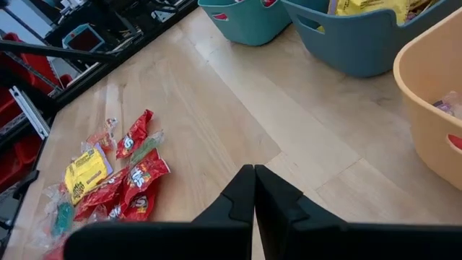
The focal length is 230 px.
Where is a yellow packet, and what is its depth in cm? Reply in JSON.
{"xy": [89, 170], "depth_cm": 35.8}
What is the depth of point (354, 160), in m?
0.192
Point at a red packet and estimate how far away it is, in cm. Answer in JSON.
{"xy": [132, 140], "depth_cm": 35.8}
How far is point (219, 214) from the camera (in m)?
0.061
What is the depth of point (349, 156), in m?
0.196
